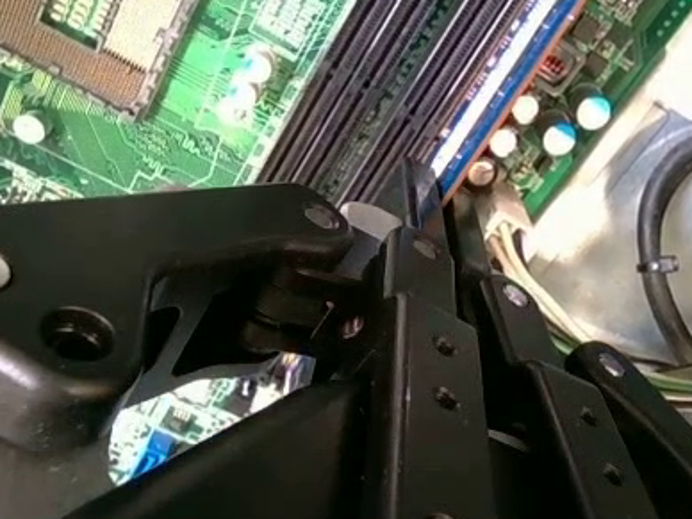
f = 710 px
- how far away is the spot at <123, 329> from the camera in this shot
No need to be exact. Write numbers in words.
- seven centimetres
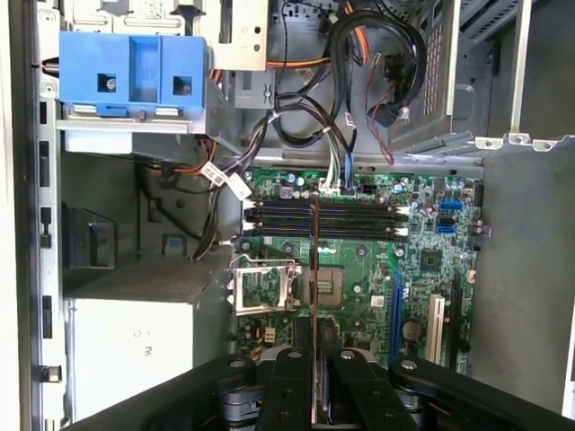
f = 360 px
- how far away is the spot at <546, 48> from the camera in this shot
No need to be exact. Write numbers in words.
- twenty-seven centimetres
